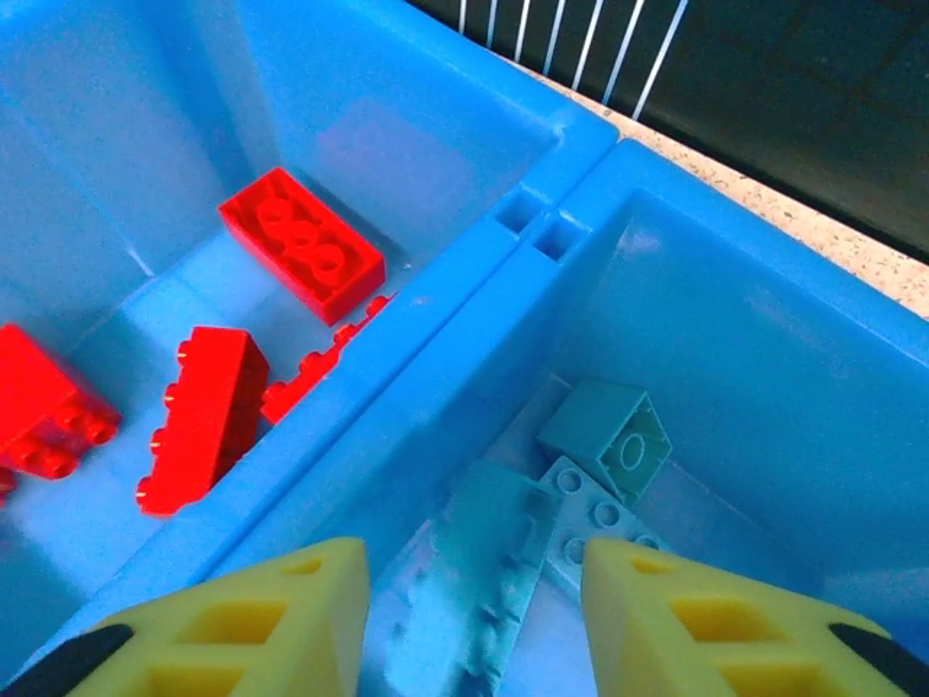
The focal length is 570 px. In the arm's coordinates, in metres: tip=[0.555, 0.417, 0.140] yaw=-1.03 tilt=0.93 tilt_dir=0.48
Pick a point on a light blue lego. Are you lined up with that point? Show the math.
Light blue lego: at (456, 639)
Going straight down, the gripper lands at: (454, 597)
Offset right in the picture ≈ 0.001 m
Offset up in the picture ≈ -0.011 m
Picture right, in the arm's axes = (cos(yaw), sin(yaw)) = (cos(-1.03), sin(-1.03)) = (0.515, -0.857)
Picture up, in the arm's axes = (-sin(yaw), cos(yaw)) = (0.857, 0.515)
Move = offset right · picture right + offset up · picture up = 0.001 · (0.515, -0.857) + (-0.011) · (0.857, 0.515) = (-0.009, -0.007) m
Goal = tip + move = (0.555, 0.417) + (-0.009, -0.007) = (0.546, 0.410) m
Distance to move = √((-0.009)² + (-0.007)²) = 0.011 m
Lined up (within 0.02 m)? 0.011 < 0.02, so yes
